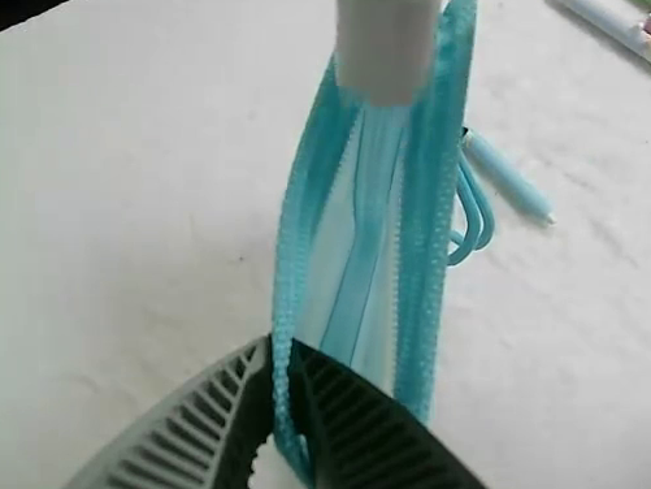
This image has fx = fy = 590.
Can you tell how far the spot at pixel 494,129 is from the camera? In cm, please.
Close to 31.4 cm.
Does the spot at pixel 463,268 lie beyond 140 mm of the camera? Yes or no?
Yes.
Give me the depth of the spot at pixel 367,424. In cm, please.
The depth is 9.9 cm.
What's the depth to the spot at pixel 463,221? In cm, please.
Depth: 30.0 cm.
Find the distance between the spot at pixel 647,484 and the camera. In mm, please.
About 258 mm.
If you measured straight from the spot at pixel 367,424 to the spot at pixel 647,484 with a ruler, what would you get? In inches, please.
Just about 8.5 in.
